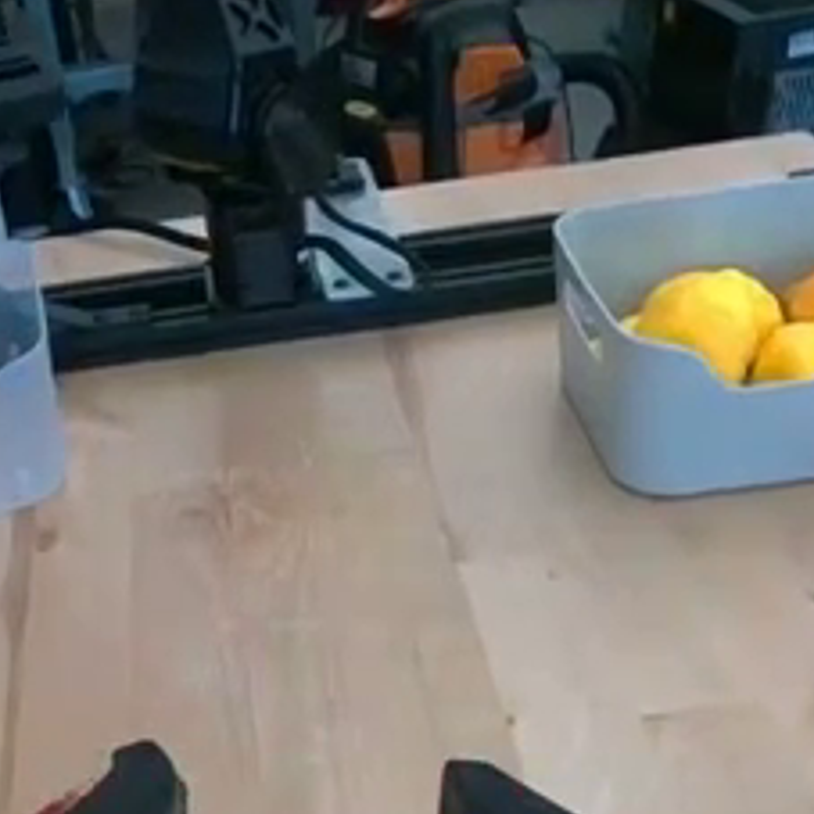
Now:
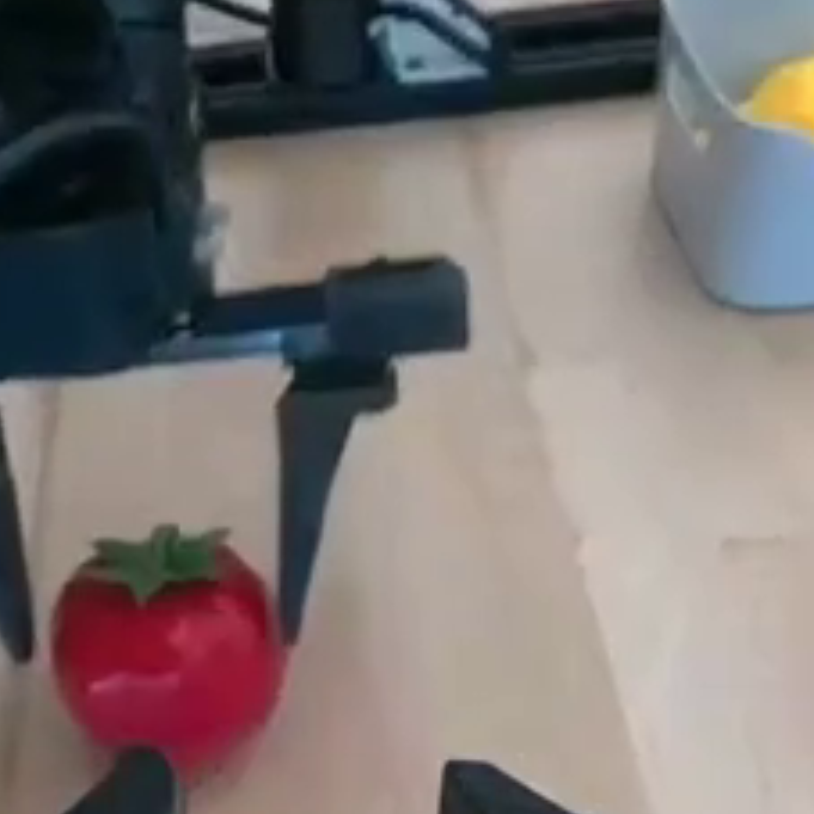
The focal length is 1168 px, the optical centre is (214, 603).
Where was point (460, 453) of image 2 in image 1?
[400, 643]
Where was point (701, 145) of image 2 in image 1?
[597, 354]
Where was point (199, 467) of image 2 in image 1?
[157, 673]
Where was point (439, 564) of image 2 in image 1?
[385, 750]
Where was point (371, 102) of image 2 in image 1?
[303, 317]
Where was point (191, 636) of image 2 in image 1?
out of view
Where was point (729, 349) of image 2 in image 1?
[639, 535]
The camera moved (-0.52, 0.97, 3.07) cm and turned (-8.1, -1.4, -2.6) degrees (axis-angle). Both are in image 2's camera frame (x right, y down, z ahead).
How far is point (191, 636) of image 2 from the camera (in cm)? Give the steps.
Match in image 1: out of view, so can't triangulate
Depth by eye ≈ 31.2 cm
